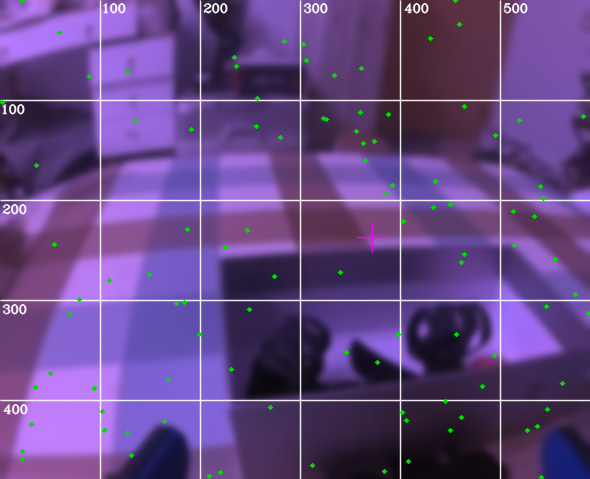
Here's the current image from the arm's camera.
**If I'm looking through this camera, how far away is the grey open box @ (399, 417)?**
~15cm

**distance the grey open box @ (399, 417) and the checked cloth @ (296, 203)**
~30cm

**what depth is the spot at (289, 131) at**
~147cm

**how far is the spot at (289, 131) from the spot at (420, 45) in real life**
~110cm

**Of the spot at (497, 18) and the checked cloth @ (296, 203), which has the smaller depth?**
The checked cloth @ (296, 203)

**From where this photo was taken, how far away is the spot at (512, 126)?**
~211cm

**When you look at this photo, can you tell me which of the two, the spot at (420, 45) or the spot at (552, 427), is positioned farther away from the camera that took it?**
The spot at (420, 45)

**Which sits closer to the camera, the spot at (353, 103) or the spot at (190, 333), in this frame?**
The spot at (190, 333)

